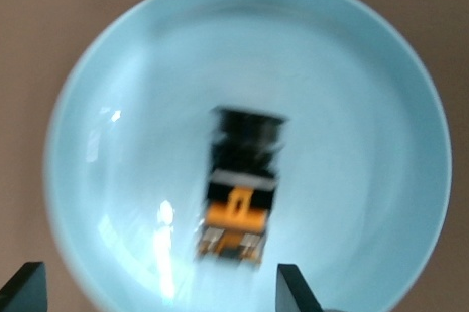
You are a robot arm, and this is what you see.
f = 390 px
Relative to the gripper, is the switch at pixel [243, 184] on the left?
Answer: no
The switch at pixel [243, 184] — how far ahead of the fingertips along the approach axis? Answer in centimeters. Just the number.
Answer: 0.7
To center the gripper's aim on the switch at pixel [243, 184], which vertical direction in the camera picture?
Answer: up
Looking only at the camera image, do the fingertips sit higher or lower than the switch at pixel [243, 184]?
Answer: lower
